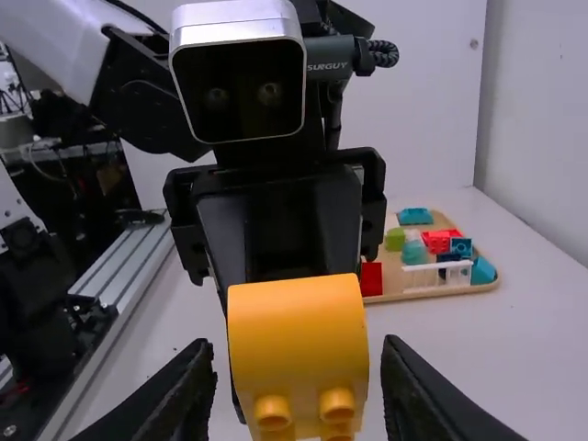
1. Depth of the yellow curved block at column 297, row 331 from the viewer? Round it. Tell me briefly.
Somewhere near 0.08 metres.
